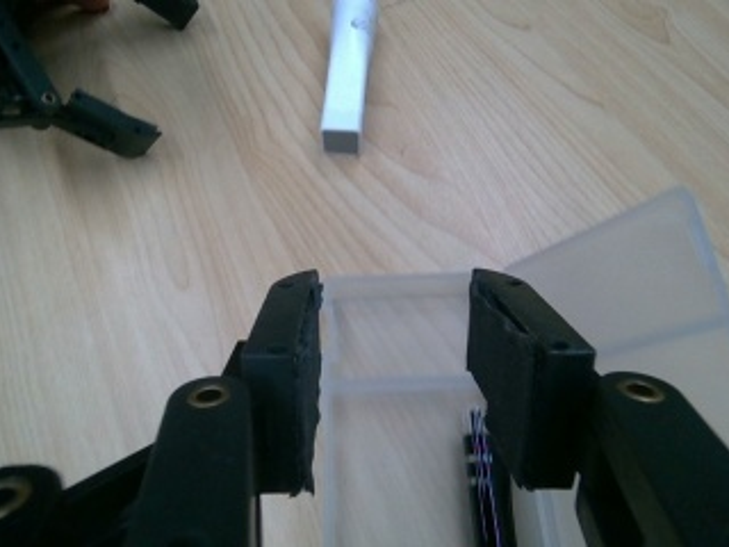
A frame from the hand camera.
### The box at (390, 283): more than 10 centimeters from the lens or not? Reply YES or NO.
YES

### Calculate the distance from the box at (390, 283) to point (89, 270). In cm, please.
13.6 centimeters

### From where this photo was taken, how far away is point (55, 71), in cm?
27.3 centimeters

### Which has the larger distance to the camera, point (488, 105) or point (586, 256)?
point (488, 105)

### What depth would a depth sensor at the camera report for point (89, 270), in cm?
22.1 centimeters

### Check if point (645, 422) is closer to camera than point (547, 96). Reply YES or NO.
YES

### Looking at this photo, what's the depth of point (51, 333), in cm?
20.8 centimeters

